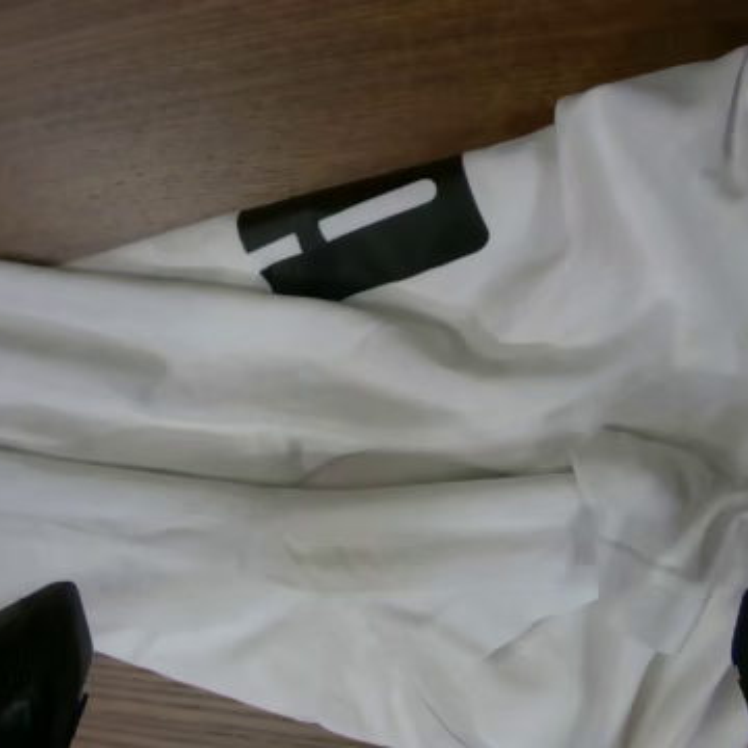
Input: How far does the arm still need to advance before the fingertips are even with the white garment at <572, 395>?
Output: 11.4 centimetres
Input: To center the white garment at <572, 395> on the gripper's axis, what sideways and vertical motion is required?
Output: right by 4.4 centimetres / down by 2.1 centimetres
